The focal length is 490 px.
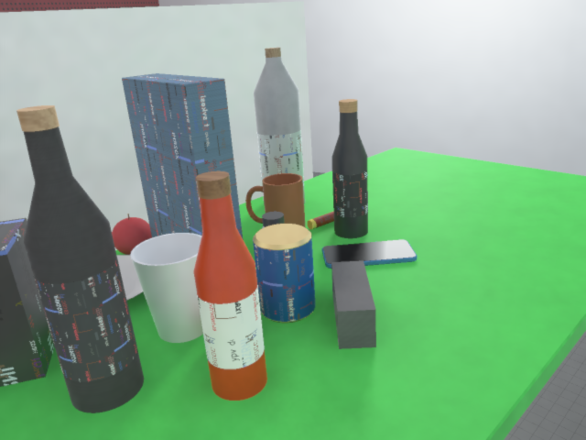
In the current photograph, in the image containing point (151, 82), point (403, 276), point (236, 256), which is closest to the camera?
point (236, 256)

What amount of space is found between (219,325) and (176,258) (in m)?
0.19

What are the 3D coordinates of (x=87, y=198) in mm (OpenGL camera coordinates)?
(-191, 20, -456)

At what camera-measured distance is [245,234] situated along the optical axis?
901mm

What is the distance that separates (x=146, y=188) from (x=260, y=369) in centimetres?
38.8

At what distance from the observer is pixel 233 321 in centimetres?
46.8

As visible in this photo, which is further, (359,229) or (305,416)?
(359,229)

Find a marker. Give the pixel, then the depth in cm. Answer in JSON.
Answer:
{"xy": [320, 221], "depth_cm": 90.0}

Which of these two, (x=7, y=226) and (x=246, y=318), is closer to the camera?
(x=246, y=318)

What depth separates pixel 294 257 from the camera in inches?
23.25

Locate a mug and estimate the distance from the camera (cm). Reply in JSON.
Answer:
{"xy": [280, 197], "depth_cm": 82.6}

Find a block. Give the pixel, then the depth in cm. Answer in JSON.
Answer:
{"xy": [353, 305], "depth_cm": 56.0}

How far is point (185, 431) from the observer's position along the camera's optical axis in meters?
0.47

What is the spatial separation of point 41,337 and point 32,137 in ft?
0.86

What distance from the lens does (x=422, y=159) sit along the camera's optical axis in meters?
1.27

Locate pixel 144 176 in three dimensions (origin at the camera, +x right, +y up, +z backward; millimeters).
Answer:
(-232, 68, -767)

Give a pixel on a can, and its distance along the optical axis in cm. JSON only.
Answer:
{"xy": [285, 272], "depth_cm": 59.5}

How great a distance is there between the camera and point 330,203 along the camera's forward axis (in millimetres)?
1018

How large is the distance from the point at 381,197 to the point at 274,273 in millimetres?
496

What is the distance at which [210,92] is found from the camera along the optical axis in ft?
1.98

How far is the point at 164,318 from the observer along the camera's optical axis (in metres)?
0.59
